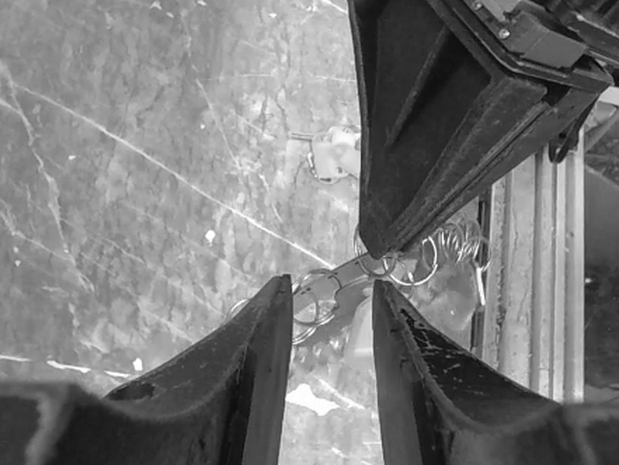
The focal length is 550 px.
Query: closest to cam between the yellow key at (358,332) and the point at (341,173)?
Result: That would be the yellow key at (358,332).
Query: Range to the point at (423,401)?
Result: 7.6 cm.
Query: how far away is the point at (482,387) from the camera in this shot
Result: It's about 7.8 cm away.
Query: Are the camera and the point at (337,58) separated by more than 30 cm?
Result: yes
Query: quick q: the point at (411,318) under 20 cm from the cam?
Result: yes
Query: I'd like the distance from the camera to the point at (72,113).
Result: It's 46.9 cm away.
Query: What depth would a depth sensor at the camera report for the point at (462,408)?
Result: About 6.8 cm from the camera.
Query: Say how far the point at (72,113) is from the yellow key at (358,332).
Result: Straight line: 37.5 cm.
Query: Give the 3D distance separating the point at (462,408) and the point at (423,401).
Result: Best guess: 0.9 cm.
